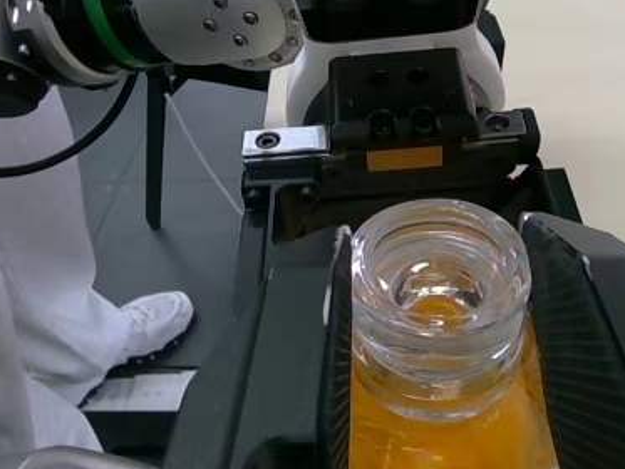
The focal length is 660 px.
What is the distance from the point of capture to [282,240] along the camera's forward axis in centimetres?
15.4

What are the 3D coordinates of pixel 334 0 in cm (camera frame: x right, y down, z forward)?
(0.4, -4.5, 12.4)

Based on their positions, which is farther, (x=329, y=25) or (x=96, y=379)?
(x=96, y=379)

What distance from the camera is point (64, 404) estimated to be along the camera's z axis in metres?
0.925

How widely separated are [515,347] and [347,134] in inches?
2.87

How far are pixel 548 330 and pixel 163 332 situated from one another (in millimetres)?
1148

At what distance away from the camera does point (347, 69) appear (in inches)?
6.08

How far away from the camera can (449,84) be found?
5.98 inches

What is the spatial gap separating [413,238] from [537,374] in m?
0.029

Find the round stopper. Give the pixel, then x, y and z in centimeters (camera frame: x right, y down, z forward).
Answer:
[439,293], at (1.9, 0.9, 9.8)

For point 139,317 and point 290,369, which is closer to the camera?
point 290,369

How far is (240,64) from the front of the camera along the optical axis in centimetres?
25.5

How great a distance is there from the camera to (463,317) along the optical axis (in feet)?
0.303

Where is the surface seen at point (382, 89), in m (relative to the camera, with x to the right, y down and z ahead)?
(0.017, -0.034, 0.153)

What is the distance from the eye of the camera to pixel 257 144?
0.519 feet

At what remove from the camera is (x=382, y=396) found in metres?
0.100

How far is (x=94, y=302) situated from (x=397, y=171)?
3.309 feet

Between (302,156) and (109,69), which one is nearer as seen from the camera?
(302,156)
